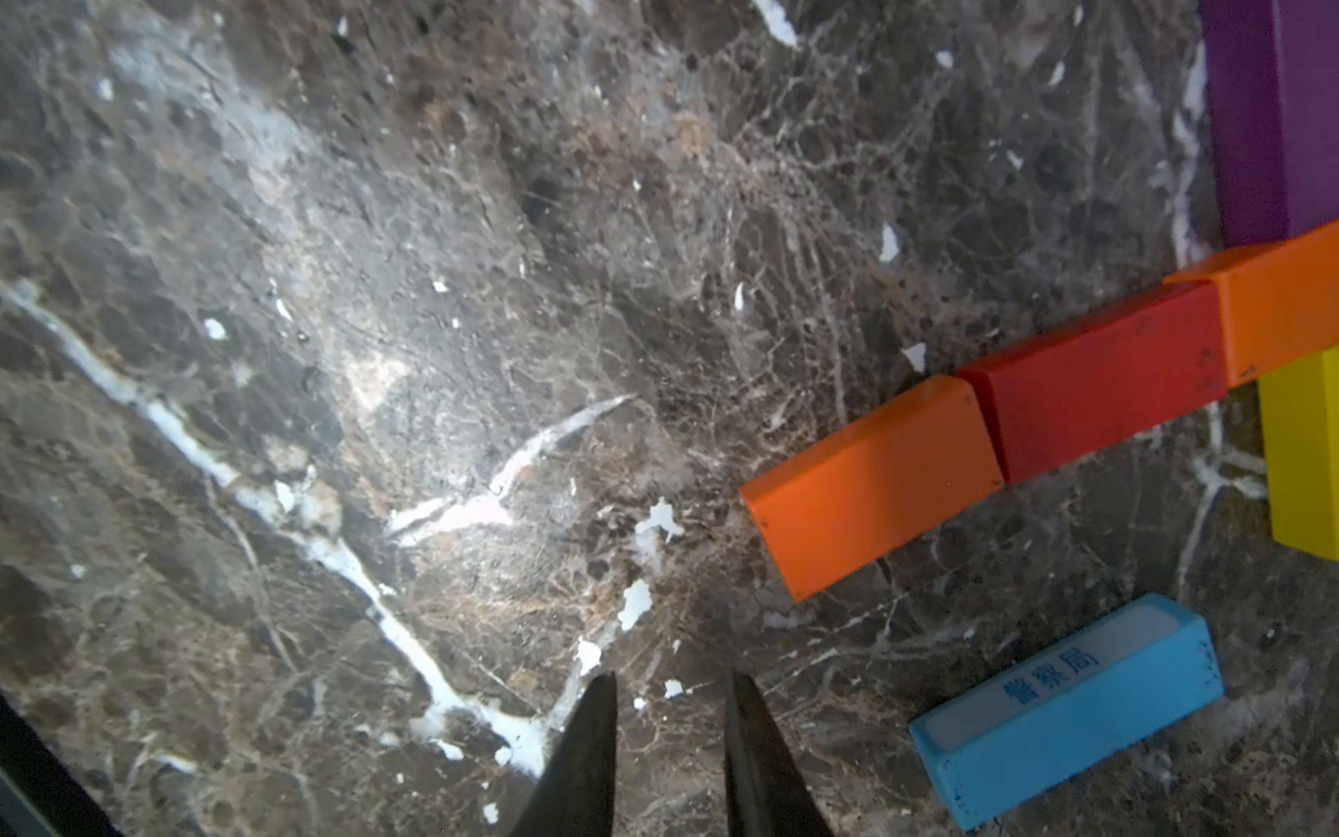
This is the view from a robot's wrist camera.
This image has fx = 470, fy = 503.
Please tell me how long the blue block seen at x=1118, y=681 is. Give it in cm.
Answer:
8.8
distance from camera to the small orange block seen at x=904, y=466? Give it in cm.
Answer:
11.7
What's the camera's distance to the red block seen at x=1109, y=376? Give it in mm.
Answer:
117
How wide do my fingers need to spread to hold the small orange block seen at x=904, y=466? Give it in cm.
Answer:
3.1
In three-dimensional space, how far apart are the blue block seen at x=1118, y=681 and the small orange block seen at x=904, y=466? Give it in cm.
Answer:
9.4
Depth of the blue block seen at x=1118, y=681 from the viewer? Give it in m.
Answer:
0.135
